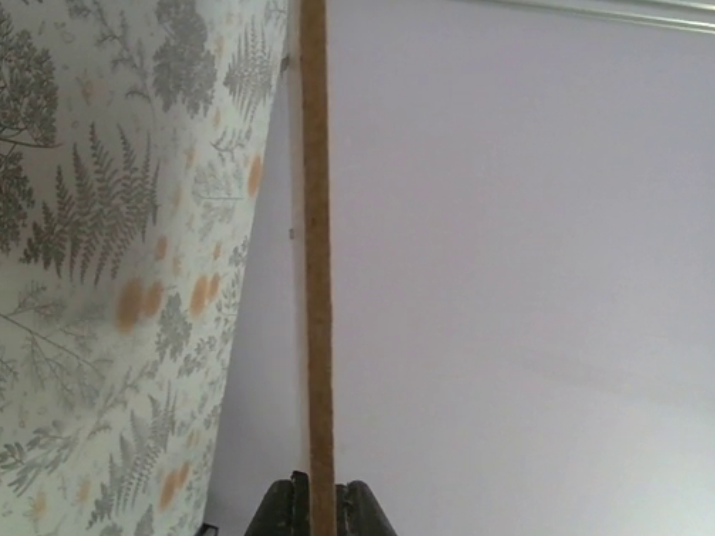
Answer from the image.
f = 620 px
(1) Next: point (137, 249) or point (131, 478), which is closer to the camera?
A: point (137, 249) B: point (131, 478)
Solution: A
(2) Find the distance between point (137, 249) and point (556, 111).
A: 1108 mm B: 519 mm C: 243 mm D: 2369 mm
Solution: B
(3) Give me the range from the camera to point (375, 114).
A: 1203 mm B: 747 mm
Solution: B
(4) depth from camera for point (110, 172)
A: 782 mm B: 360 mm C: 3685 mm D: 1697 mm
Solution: B
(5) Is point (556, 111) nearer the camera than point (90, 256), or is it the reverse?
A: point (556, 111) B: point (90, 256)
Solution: B
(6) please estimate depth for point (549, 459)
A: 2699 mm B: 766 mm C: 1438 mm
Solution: B
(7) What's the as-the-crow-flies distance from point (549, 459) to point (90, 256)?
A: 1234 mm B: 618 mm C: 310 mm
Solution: B
